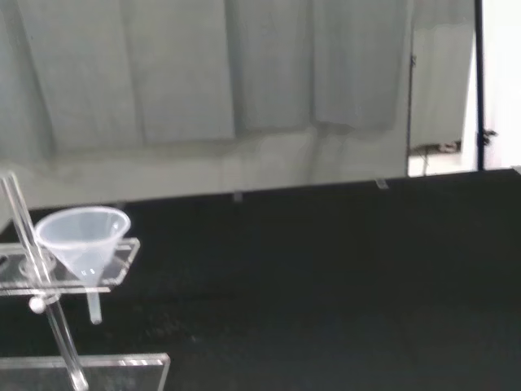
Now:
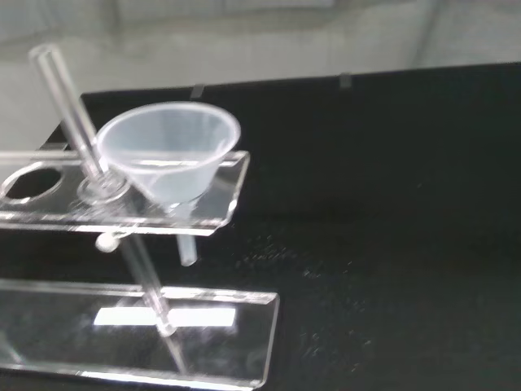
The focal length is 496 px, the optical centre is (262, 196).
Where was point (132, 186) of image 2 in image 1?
[57, 262]
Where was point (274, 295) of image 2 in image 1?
[165, 356]
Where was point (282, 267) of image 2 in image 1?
[175, 335]
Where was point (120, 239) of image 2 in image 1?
[47, 305]
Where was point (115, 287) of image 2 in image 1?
[37, 359]
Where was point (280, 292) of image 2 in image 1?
[170, 354]
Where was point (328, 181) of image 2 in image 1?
[217, 271]
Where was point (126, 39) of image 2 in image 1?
[59, 164]
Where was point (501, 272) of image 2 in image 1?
[332, 328]
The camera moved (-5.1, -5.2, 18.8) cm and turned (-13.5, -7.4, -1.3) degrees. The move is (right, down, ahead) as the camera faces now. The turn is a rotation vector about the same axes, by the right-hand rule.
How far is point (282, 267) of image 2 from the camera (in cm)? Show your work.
Match in image 1: (175, 335)
Lens distortion: small
Corrected for the turn = (175, 335) rotated by (13.5, 7.4, 1.3) degrees = (240, 212)
Disparity in y = 212 - 267 = -55 px
Pixels from centre = 212 - 196 = 16 px
Depth = (focal length * move down - pixels from centre * move ahead) / disparity = (496 * (-5.2) - 16 * 18.8) / (-55) = (-2579.2 - 300.8) / (-55) = -2880 / (-55) = 52.4 cm
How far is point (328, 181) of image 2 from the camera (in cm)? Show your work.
Match in image 1: (217, 271)
Lens distortion: small
Corrected for the turn = (217, 271) rotated by (13.5, 7.4, 1.3) degrees = (281, 153)
Disparity in x = 281 - 328 = -47 px
Pixels from centre = 281 - 262 = 19 px
Depth = (focal length * move right - pixels from centre * move ahead) / disparity = (496 * (-5.1) - 19 * 18.8) / (-47) = (-2529.6 - 357.2) / (-47) = -2886.8 / (-47) = 61.4 cm
